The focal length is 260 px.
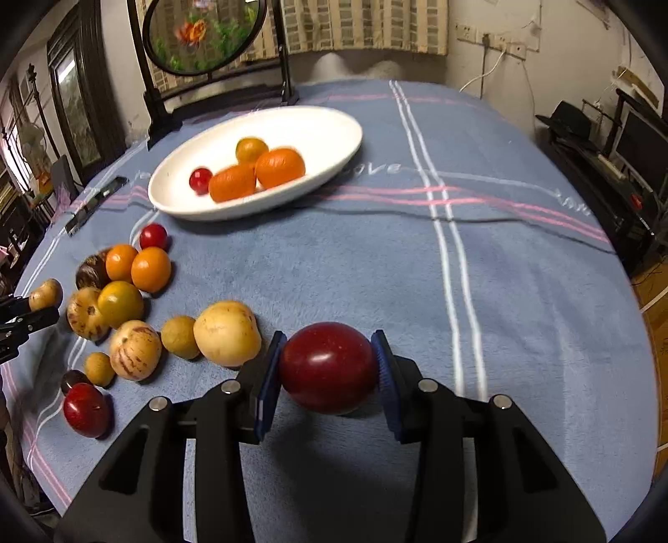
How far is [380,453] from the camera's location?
9.9cm

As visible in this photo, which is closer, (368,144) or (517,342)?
(517,342)

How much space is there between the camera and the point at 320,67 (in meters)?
0.843

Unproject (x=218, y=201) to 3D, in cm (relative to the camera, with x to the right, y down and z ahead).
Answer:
(-9.7, -6.1, 20.2)

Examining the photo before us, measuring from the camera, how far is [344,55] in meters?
0.786

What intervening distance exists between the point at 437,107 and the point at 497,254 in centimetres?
33.8

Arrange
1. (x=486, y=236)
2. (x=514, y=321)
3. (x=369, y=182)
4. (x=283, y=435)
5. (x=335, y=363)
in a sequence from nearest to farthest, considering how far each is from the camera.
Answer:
(x=335, y=363)
(x=283, y=435)
(x=514, y=321)
(x=486, y=236)
(x=369, y=182)

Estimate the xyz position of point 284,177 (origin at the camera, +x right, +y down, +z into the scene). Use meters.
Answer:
(-0.038, -0.079, 0.202)

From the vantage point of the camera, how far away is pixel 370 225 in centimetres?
19.1

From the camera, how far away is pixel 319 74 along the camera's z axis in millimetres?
869

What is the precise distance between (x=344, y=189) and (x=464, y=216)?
10.6 centimetres

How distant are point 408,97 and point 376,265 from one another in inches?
15.99

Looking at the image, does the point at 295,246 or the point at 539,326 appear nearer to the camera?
the point at 539,326

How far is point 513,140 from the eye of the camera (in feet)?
0.939

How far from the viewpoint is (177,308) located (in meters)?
0.162

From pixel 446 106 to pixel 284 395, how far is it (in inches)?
19.27

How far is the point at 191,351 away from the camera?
12.8cm
